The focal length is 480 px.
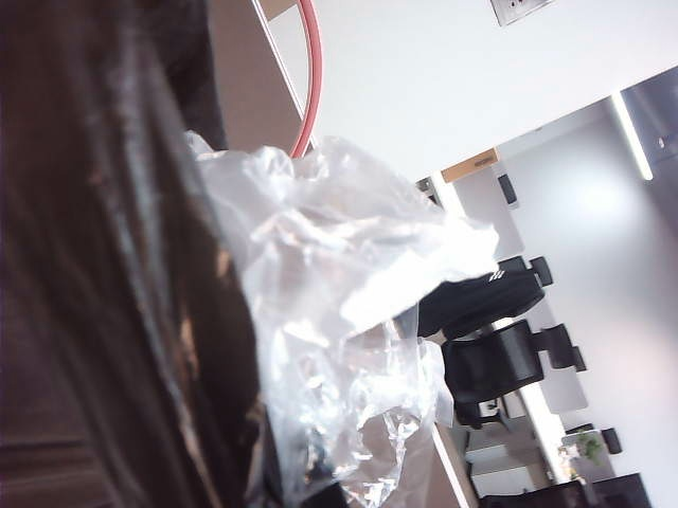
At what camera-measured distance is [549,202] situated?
17.733ft

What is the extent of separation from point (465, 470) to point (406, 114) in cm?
317.5

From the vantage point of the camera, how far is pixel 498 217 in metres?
3.775

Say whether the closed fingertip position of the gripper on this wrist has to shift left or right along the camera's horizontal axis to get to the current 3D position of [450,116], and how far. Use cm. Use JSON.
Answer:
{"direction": "right", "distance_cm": 44.6}

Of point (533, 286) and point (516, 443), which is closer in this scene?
point (533, 286)

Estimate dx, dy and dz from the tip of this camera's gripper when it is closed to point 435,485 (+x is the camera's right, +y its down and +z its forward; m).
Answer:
(0.112, 0.226, 0.451)

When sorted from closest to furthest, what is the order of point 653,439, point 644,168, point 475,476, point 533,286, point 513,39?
point 513,39
point 533,286
point 475,476
point 653,439
point 644,168

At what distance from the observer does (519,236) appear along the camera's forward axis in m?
3.815

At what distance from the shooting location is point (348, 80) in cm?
187.7

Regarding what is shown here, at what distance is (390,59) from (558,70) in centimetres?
64.8

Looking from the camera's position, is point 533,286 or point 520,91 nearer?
point 520,91

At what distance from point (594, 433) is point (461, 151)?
2.974 m

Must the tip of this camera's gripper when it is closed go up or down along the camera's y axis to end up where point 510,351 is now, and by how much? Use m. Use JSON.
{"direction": "down", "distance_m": 0.598}

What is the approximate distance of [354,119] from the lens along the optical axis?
199.7cm

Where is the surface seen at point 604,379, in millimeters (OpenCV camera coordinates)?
(2549, 1250, 4762)

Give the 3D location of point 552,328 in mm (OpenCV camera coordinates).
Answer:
(1296, 477, 3024)

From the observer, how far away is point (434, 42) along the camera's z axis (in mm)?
1775

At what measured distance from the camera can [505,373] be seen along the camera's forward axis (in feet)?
9.921

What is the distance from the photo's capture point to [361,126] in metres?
2.024

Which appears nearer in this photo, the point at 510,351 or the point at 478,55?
the point at 478,55

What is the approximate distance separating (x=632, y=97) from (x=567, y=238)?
162.9 centimetres

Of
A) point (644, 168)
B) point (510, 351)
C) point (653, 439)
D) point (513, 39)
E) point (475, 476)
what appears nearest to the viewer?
point (513, 39)

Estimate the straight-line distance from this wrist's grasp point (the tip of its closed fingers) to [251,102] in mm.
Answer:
509

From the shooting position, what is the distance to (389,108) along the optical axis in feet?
6.447

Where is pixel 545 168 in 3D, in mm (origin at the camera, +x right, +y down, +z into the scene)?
(2281, -955, 5520)

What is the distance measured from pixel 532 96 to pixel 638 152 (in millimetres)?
4060

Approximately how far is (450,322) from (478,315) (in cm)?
16.4
